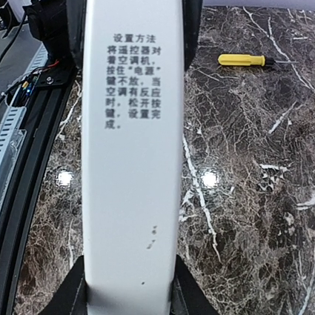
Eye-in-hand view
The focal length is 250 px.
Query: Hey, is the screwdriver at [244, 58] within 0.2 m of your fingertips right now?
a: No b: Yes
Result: a
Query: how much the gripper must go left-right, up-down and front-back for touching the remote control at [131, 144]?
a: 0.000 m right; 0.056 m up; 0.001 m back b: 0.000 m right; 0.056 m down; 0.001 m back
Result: a
